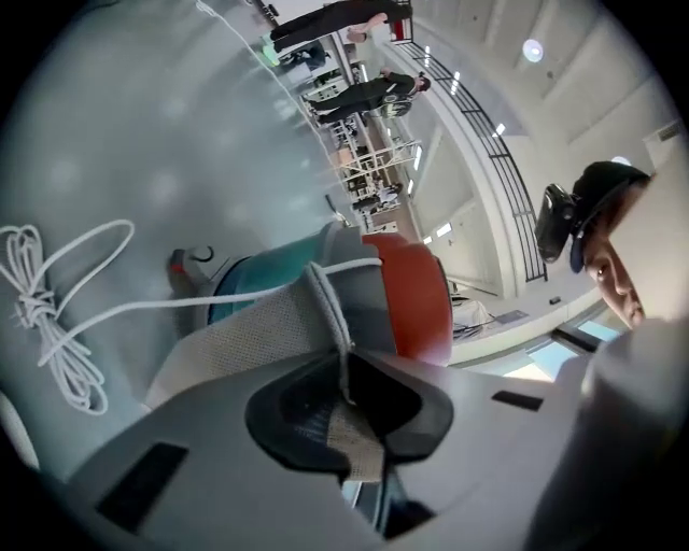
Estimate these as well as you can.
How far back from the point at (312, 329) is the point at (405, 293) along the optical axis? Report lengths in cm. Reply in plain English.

Depth difference is 5cm.

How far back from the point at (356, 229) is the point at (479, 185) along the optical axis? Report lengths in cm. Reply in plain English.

Depth difference is 197cm.

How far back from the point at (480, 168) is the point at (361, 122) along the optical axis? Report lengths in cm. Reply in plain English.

Depth difference is 63cm.

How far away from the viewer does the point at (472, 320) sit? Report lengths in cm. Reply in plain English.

It's roughly 148cm from the lens.

